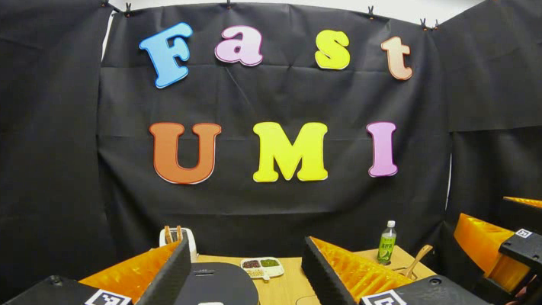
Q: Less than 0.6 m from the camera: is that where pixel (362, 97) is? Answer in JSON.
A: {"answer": false}
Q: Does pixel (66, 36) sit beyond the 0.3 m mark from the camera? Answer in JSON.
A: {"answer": true}
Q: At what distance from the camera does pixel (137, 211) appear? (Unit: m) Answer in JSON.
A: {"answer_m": 0.956}
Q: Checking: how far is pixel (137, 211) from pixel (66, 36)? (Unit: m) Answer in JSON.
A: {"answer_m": 0.933}
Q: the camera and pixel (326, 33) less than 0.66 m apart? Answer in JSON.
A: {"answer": false}
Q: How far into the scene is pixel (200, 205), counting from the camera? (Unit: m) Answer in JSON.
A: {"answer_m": 0.985}
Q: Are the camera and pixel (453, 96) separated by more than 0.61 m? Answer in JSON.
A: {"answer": true}
